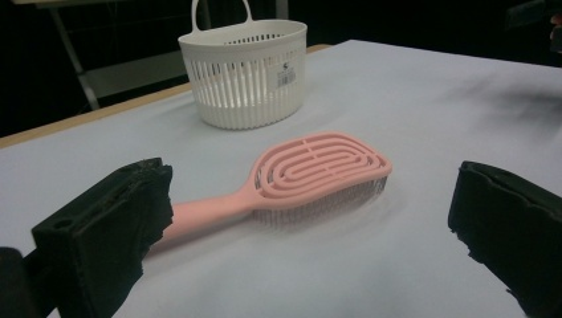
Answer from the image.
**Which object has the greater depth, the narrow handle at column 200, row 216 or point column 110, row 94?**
Point column 110, row 94.

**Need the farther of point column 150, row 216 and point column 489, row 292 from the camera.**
Point column 489, row 292.

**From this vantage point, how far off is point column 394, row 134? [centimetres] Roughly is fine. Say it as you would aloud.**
Thirty-three centimetres.

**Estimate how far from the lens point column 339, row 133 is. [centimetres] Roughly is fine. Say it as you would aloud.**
Twenty-six centimetres.

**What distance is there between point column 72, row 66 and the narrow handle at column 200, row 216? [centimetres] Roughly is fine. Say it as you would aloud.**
One hundred sixty-six centimetres.

